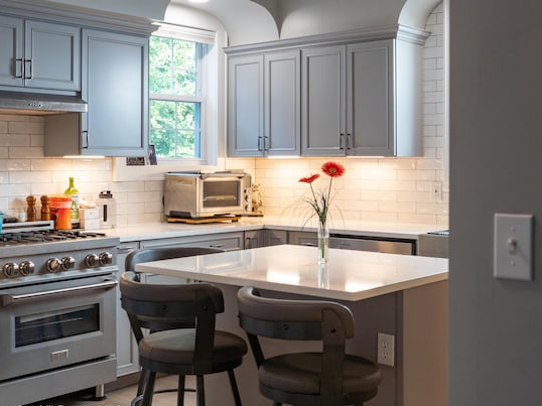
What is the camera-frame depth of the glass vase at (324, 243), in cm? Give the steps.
Edge pixels: (321, 221), (321, 264)
Physical span across the view ≈ 19.0 cm
Span in pixels = 264 - 221 = 43 px
Focal length ≈ 810 px
Distance from the camera = focal length · physical span / span in pixels = 810 · 19.0 / 43 = 357.9 cm
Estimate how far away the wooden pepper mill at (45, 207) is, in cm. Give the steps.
Edge pixels: (46, 195), (45, 220)
Physical span across the view ≈ 16.5 cm
Span in pixels = √((46 - 45)² + (220 - 195)²) = 25 px
Distance from the camera = focal length · physical span / span in pixels = 810 · 16.5 / 25 = 534.6 cm
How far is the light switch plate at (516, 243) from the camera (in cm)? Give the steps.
Edge pixels: (515, 213), (513, 280)
Physical span across the view ≈ 12.4 cm
Span in pixels = √((515 - 513)² + (280 - 213)²) = 67 px
Distance from the camera = focal length · physical span / span in pixels = 810 · 12.4 / 67 = 149.9 cm
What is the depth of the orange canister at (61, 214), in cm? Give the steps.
Edge pixels: (60, 195), (60, 230)
Physical span across the view ≈ 22.3 cm
Span in pixels = 230 - 195 = 35 px
Distance from the camera = focal length · physical span / span in pixels = 810 · 22.3 / 35 = 516.1 cm
